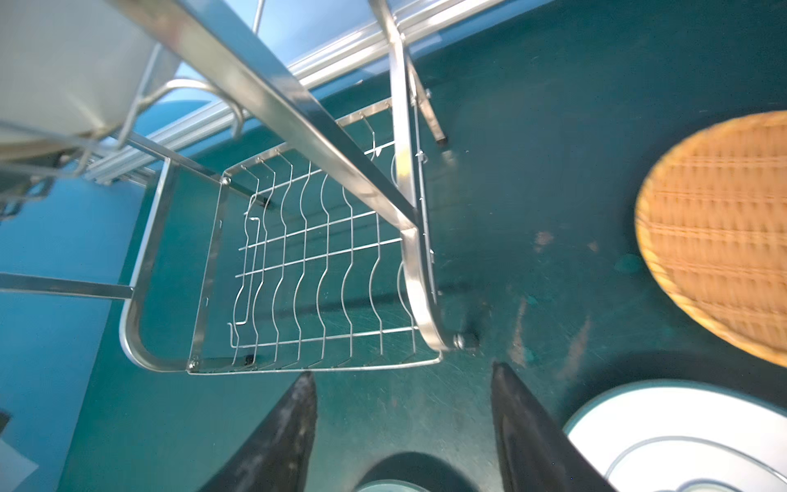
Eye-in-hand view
how far forward must the claw go to be level with the woven plate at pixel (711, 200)
Measure in cm. Number only.
14.2
To point the jaws dead-on at the woven plate, how much should they move horizontally and vertically in the gripper frame? Measure in cm. Number only. Positive means left and up.
-25.7, +0.4
I'd like the distance from the camera to the dish rack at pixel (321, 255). Measure in cm. Number only.
38.9
how much do we shift the wrist sideways to center the fingers on the dish rack
Measure in cm. Number only. Use signs: + is left.
+10.2
